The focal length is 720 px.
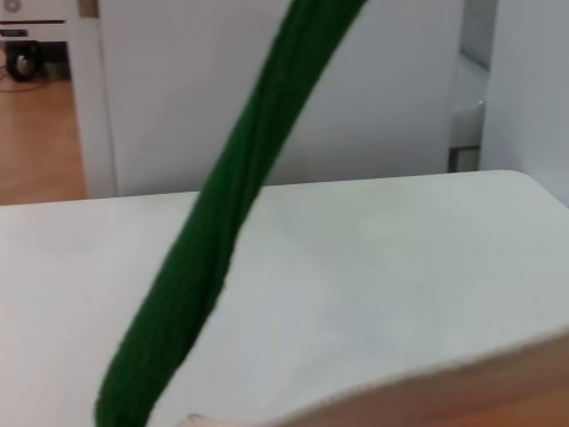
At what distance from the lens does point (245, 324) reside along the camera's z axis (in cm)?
55.2

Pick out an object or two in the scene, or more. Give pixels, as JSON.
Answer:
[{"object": "handle", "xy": [248, 203]}]

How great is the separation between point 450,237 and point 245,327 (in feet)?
0.763

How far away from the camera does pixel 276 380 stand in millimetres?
493

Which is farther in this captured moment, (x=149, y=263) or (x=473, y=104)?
(x=473, y=104)

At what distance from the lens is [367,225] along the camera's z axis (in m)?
0.696

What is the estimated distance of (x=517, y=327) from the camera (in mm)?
539

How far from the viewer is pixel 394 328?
1.778 ft

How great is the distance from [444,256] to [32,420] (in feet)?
1.177

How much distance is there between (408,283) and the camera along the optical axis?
0.600 metres

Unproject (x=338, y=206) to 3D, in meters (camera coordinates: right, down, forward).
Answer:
(0.056, -0.007, 0.736)

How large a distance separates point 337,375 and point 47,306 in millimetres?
247

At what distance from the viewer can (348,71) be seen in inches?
32.51

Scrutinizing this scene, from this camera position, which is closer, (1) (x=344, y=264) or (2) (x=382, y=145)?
(1) (x=344, y=264)

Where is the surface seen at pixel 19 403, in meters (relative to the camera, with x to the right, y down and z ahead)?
(-0.172, 0.125, 0.486)

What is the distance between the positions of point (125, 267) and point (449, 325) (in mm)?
286

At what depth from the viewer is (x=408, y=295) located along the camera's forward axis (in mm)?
583

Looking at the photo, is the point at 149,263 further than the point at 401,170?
No
